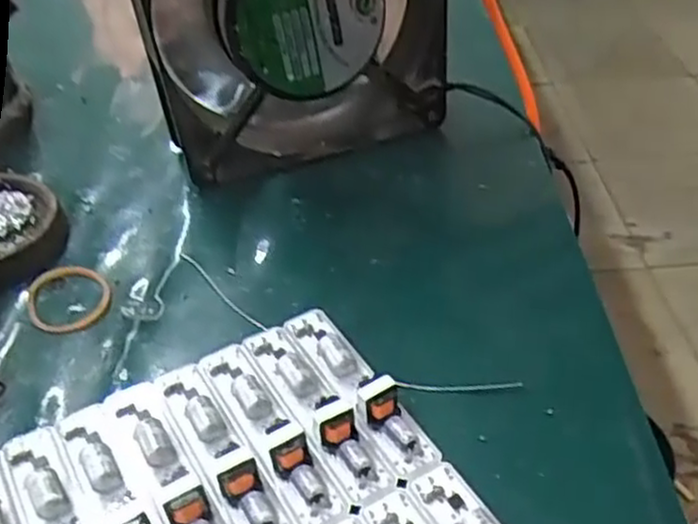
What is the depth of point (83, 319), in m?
0.265
